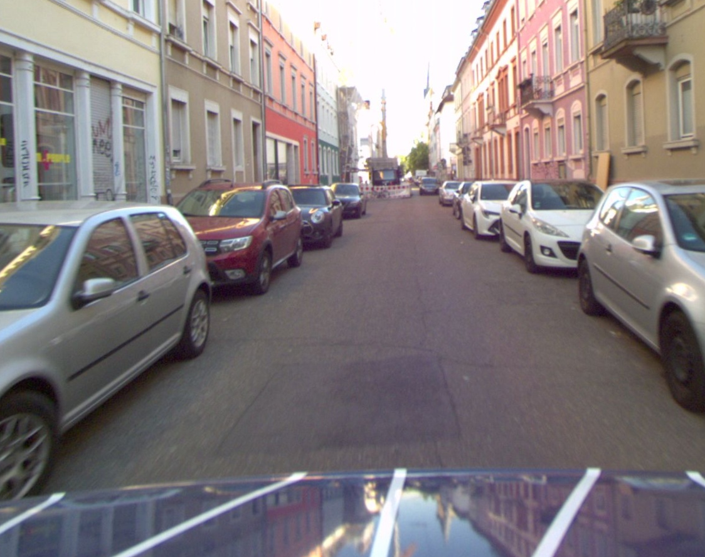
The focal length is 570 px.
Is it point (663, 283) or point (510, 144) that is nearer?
point (663, 283)

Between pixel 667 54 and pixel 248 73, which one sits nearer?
pixel 667 54

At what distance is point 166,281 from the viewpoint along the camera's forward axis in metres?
4.93

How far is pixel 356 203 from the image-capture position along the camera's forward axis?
23197 millimetres

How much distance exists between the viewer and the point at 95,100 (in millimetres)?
11391

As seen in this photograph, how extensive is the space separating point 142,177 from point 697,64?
1256cm

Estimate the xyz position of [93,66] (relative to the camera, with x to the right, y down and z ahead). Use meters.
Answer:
(-4.94, -4.09, 10.93)

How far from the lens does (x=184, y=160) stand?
15.6m

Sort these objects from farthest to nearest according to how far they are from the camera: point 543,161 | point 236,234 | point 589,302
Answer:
point 543,161
point 236,234
point 589,302

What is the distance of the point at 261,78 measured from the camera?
22805 mm

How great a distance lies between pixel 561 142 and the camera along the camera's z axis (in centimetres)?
2133

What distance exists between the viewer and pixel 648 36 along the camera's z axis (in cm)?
1257

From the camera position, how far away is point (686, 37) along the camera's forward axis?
10.7 m

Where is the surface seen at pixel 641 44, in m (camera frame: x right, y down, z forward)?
(6.45, -5.14, 11.49)

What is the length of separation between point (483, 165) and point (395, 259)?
34.6m

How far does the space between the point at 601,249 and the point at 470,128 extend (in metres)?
49.7

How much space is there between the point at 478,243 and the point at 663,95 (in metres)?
5.48

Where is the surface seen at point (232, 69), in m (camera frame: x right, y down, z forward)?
(-4.18, -7.37, 19.62)

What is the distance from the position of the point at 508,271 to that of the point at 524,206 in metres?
1.18

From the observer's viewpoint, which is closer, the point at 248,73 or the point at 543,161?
the point at 248,73

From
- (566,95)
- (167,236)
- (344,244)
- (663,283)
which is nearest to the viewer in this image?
(663,283)

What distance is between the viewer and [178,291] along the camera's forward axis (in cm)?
512

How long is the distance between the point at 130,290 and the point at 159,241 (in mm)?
843
